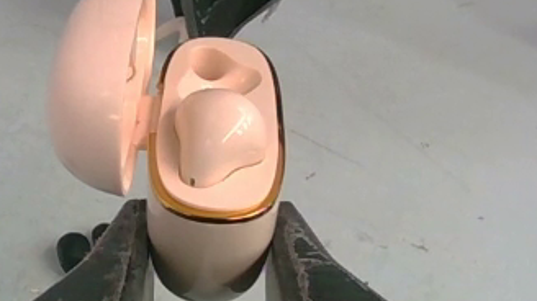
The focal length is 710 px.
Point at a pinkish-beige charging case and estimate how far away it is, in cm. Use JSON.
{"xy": [207, 125], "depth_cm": 10.9}
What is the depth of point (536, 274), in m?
0.31
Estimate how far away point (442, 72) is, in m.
0.38
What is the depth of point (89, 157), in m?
0.11
